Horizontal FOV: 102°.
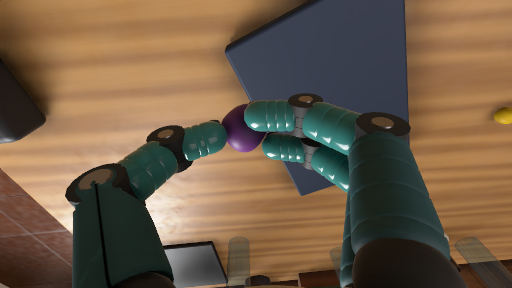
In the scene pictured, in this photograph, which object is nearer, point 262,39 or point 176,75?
point 262,39

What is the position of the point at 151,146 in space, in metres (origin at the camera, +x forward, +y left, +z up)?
(0.093, 0.047, -0.001)

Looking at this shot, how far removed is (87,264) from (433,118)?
0.499 meters

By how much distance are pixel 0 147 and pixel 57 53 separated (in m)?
0.238

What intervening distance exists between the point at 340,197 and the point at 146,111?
453 mm

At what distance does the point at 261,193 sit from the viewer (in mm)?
475

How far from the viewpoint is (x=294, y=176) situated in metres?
0.400

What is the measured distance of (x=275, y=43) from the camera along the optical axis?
26.1 cm

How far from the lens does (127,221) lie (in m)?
0.062

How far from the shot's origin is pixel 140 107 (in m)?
0.339

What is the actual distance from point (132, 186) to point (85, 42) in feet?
1.021

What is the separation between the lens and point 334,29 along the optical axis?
10.06 inches

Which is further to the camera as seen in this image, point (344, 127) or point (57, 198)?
point (57, 198)

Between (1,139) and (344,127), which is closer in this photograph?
(344,127)

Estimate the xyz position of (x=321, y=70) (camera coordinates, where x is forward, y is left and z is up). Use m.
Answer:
(0.284, -0.090, 0.101)

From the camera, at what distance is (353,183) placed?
0.060m

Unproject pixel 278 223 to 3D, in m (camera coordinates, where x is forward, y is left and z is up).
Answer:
(0.547, -0.059, -0.210)

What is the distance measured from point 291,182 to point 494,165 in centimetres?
45.3

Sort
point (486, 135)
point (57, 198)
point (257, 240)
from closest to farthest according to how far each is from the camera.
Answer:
point (486, 135) < point (57, 198) < point (257, 240)

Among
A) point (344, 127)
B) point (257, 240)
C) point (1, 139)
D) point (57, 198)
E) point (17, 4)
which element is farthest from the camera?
point (257, 240)

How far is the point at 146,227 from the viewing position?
0.064 metres

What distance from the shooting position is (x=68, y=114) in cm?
34.0

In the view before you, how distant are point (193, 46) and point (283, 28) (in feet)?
0.417
